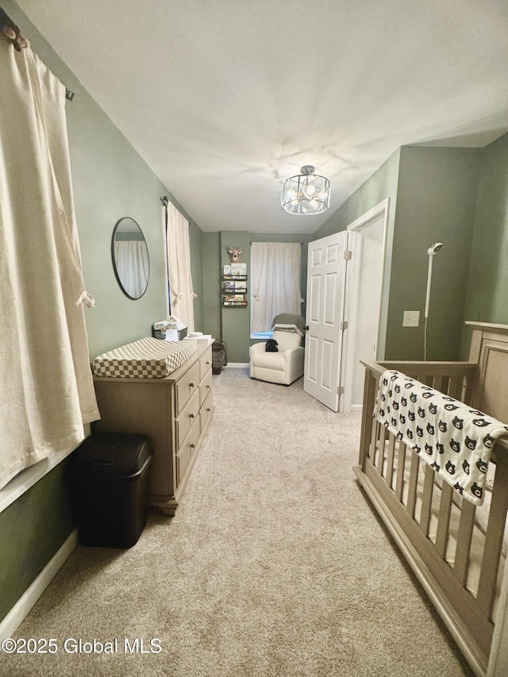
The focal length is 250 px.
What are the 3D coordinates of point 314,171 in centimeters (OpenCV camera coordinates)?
(53, -145, 219)

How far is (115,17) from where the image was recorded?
3.33ft

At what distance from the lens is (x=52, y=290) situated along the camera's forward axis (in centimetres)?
99

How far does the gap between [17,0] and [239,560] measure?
2.52 metres

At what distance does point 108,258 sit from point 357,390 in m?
2.78

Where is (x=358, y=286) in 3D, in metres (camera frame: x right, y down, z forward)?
(1.14, -0.57, 2.78)

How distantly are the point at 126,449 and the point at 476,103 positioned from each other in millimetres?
2709

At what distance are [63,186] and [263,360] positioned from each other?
3092 millimetres

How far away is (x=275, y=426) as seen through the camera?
2531 mm

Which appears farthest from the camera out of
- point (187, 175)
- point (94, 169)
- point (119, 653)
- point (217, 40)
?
point (187, 175)

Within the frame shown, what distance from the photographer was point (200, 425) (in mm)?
2117

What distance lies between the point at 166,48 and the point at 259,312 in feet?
11.9

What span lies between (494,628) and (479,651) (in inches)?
6.1

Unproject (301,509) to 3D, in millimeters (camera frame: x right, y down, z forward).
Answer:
(287, 1035, 1535)

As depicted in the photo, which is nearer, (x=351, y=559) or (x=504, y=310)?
(x=351, y=559)

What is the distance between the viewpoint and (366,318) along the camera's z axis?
2.94m

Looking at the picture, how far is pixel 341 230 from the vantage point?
3.11m

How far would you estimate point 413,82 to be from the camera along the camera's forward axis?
1297 mm

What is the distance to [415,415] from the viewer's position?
3.84ft

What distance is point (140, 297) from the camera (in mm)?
2035

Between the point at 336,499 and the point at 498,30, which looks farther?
the point at 336,499

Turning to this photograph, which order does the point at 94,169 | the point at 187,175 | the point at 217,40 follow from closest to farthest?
the point at 217,40 < the point at 94,169 < the point at 187,175
